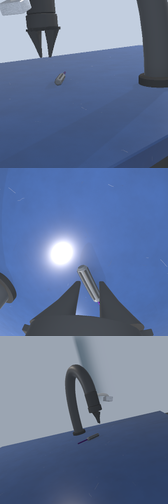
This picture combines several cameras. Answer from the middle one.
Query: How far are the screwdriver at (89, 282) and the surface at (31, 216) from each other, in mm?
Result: approx. 147 mm
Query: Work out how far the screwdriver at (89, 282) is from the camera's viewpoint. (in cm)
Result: approx. 18.3 cm
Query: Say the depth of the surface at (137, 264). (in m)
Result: approx. 0.178 m
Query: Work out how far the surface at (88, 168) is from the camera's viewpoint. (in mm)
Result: approx. 137 mm
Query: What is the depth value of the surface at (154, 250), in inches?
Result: approx. 6.5 in
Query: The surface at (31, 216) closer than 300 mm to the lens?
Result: yes
